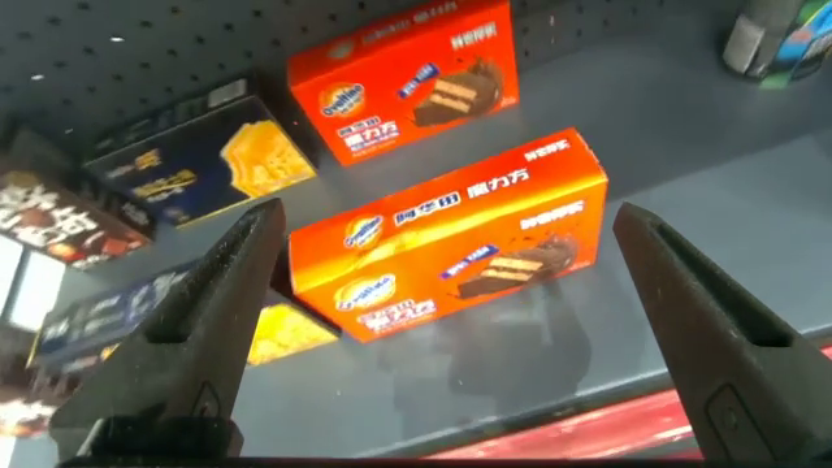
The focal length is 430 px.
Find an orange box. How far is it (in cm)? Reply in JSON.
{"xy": [388, 85], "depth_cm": 34.5}
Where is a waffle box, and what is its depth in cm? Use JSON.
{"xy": [206, 155], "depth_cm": 36.3}
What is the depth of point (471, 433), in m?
0.270
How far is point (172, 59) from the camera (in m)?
0.331
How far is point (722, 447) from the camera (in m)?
0.082
